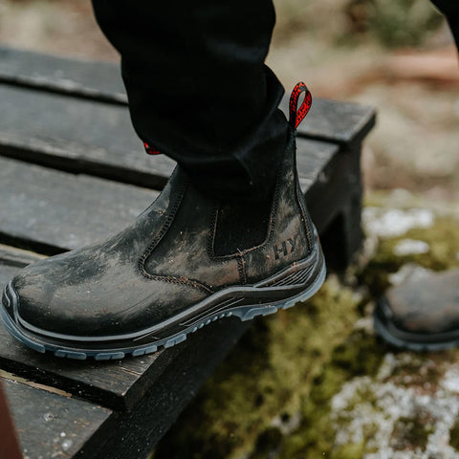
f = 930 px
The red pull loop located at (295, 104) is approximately 1.9 centimetres in width.
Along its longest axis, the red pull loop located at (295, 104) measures 4.3 centimetres.
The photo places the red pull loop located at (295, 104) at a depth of 86.5 centimetres.
